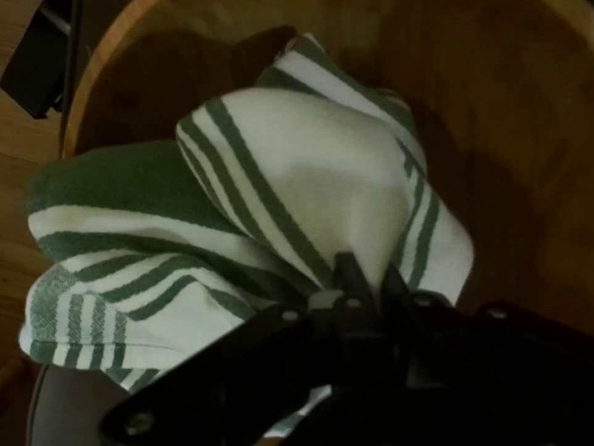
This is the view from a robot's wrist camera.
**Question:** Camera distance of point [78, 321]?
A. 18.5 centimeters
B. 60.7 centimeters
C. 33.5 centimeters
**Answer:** A

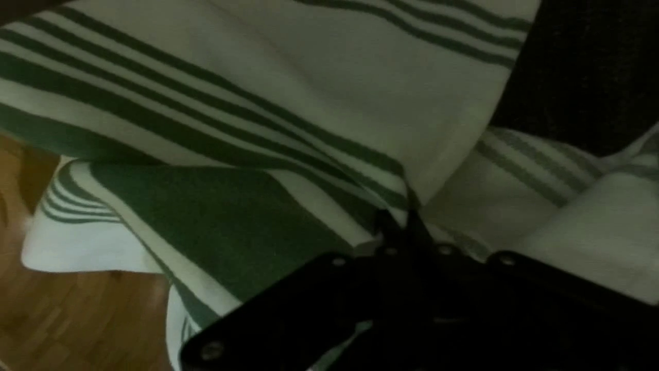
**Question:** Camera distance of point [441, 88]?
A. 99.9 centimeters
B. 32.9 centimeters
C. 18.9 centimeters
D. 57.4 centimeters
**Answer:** C

